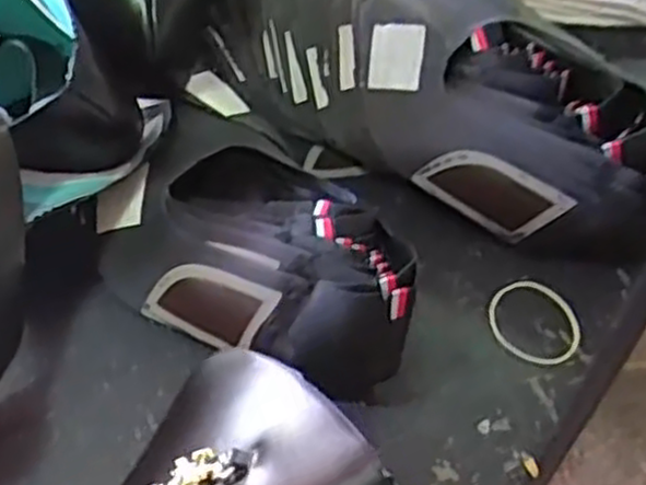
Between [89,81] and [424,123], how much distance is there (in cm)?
19.2

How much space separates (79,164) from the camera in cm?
47.2

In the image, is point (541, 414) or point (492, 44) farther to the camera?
point (492, 44)

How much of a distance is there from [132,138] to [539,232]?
0.237 meters

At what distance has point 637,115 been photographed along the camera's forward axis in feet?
1.572

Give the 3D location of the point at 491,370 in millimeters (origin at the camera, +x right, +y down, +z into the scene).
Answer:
(89, 68, 450)

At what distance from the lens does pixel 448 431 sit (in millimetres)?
423

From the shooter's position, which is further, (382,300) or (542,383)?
(542,383)

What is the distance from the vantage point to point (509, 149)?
472 mm

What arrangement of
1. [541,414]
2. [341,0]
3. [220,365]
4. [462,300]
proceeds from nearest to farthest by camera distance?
[220,365] → [541,414] → [462,300] → [341,0]

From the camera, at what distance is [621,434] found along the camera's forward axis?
1.199 meters

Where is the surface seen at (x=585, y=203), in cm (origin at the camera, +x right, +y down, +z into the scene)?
(13.8, -2.0, 45.6)

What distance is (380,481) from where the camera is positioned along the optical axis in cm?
29.6

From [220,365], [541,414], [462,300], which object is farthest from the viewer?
[462,300]

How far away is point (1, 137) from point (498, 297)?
0.283 meters

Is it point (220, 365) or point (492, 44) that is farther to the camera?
point (492, 44)

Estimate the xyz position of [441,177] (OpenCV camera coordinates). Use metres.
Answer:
(0.067, -0.037, 0.491)

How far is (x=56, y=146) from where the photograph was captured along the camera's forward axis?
1.522ft

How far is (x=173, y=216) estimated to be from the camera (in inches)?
18.66

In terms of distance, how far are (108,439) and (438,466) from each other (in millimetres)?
165

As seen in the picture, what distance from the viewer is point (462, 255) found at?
0.500 m

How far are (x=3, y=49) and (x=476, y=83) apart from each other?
295mm

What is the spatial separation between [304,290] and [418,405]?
8.5 cm
